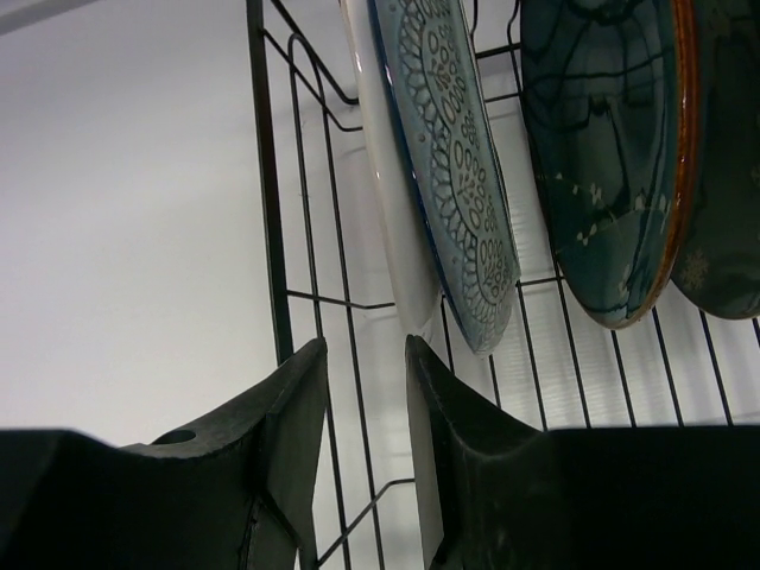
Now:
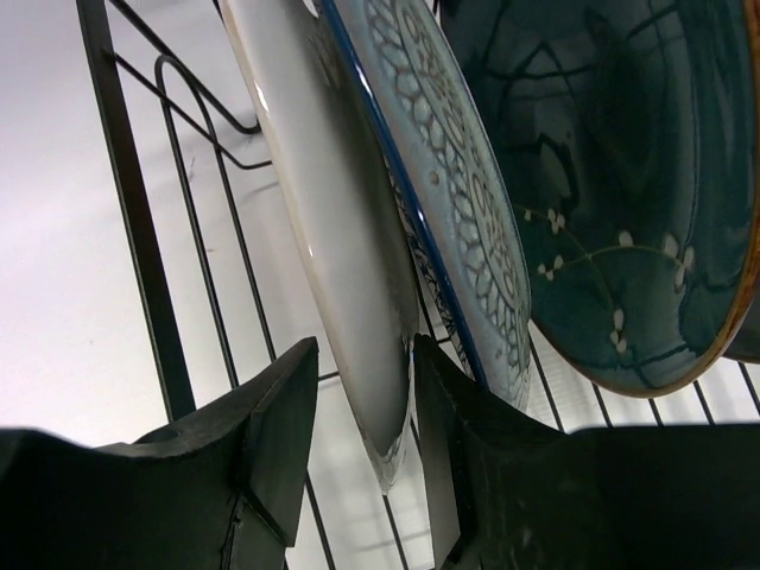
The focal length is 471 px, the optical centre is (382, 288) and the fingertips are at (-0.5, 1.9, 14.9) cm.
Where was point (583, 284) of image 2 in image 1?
[608, 245]
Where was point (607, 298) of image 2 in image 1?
[622, 255]
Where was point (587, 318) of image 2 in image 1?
[605, 274]
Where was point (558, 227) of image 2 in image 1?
[597, 198]
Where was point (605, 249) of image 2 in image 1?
[626, 214]
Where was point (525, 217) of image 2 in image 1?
[573, 192]
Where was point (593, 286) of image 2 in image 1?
[614, 246]
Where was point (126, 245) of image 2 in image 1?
[259, 188]
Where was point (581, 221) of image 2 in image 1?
[613, 192]
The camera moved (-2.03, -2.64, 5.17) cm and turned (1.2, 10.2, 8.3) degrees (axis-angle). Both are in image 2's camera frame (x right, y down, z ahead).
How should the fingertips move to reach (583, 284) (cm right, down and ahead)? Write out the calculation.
Same point in image 1: (608, 245)
Lens distortion: small
With the camera's turn undone = (608, 245) rotated by (-1.2, -10.2, -8.3) degrees = (505, 233)
Disparity in x = 505 - 583 = -78 px
Pixels from centre = 505 - 382 = 123 px
Depth = (focal length * move right - pixels from centre * move ahead) / disparity = (471 * (-2.03) - 123 * 5.17) / (-78) = (-956.13 - 635.91) / (-78) = -1592.04 / (-78) = 20.4 cm
Right of the camera = (x - centre x) * depth / focal length = (583 - 382) * 20.4 / 471 = 8.7 cm
Down from the camera = (y - centre y) * depth / focal length = (284 - 288) * 20.4 / 471 = -0.2 cm
From the fingertips = (right, down, depth) - fingertips = (8.7, -0.2, 20.4) - (-0.5, 1.9, 14.9) = (9.2, -2.1, 5.5) cm
Between the fingers? no
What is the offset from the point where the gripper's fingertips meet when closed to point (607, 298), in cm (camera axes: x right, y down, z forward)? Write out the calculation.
Same point in image 1: (622, 255)
Lens distortion: small
With the camera's turn undone = (622, 255) rotated by (-1.2, -10.2, -8.3) degrees = (518, 241)
Disparity in x = 518 - 607 = -89 px
Pixels from centre = 518 - 382 = 136 px
Depth = (focal length * move right - pixels from centre * move ahead) / disparity = (471 * (-2.03) - 136 * 5.17) / (-89) = (-956.13 - 703.12) / (-89) = -1659.25 / (-89) = 18.6 cm
Right of the camera = (x - centre x) * depth / focal length = (607 - 382) * 18.6 / 471 = 8.9 cm
Down from the camera = (y - centre y) * depth / focal length = (298 - 288) * 18.6 / 471 = 0.4 cm
From the fingertips = (right, down, depth) - fingertips = (8.9, 0.4, 18.6) - (-0.5, 1.9, 14.9) = (9.4, -1.5, 3.7) cm
Between the fingers? no
